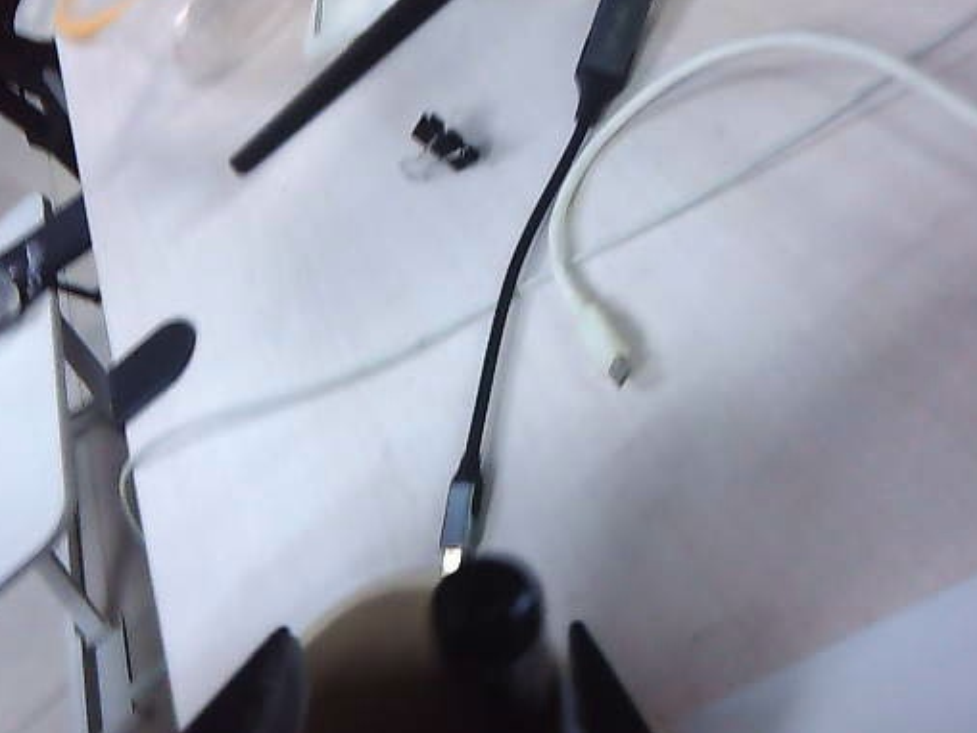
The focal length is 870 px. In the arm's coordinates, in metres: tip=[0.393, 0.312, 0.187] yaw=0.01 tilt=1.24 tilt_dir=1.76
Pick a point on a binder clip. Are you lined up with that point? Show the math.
Binder clip: at (446, 144)
Spot straight below the gripper: below the picture
Gap right in the picture ≈ -0.094 m
Gap up in the picture ≈ 0.238 m
Picture right, in the arm's axes = (cos(yaw), sin(yaw)) = (cos(0.01), sin(0.01)) = (1.000, 0.010)
Picture up, in the arm's axes = (-sin(yaw), cos(yaw)) = (-0.010, 1.000)
Move = gap right · picture right + gap up · picture up = -0.094 · (1.000, 0.010) + 0.238 · (-0.010, 1.000) = (-0.096, 0.237) m
Target = tip + move = (0.393, 0.312) + (-0.096, 0.237) = (0.297, 0.549) m
Length of the move = √((-0.096)² + 0.237²) = 0.256 m
Lined up (within 0.02 m)? 0.256 ≥ 0.02, so no
